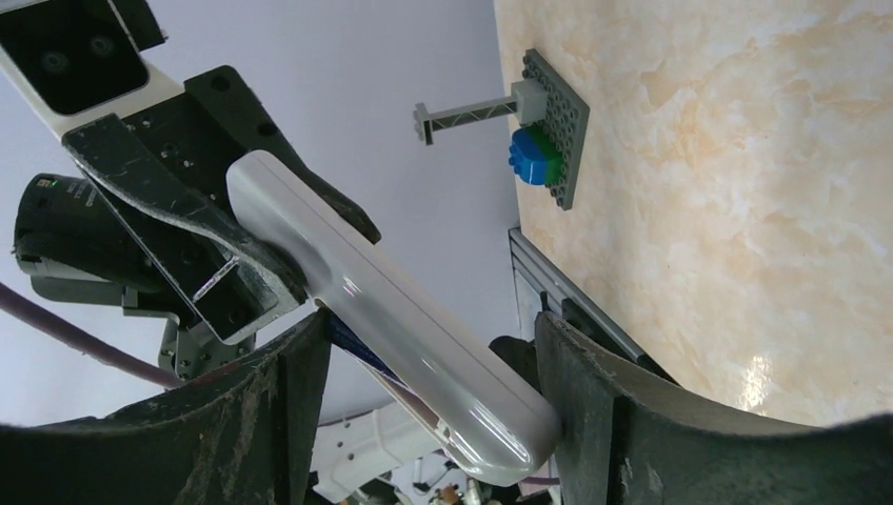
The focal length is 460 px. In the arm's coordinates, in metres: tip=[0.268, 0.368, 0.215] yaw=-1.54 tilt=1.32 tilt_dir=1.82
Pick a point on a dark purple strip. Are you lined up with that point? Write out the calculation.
Dark purple strip: pixel (346, 339)
Spot straight below the gripper: right of the picture
Offset right in the picture ≈ 0.003 m
Offset up in the picture ≈ 0.009 m
Picture right, in the arm's axes = (cos(yaw), sin(yaw)) = (cos(-1.54), sin(-1.54)) = (0.031, -1.000)
Picture up, in the arm's axes = (-sin(yaw), cos(yaw)) = (1.000, 0.031)
Move = offset right × picture right + offset up × picture up = 0.003 × (0.031, -1.000) + 0.009 × (1.000, 0.031) = (0.009, -0.003) m
New position = tip + move = (0.268, 0.368) + (0.009, -0.003) = (0.277, 0.365) m
Length of the move = √(0.009² + (-0.003)²) = 0.009 m
Lined up (within 0.02 m)? 0.009 < 0.02, so yes
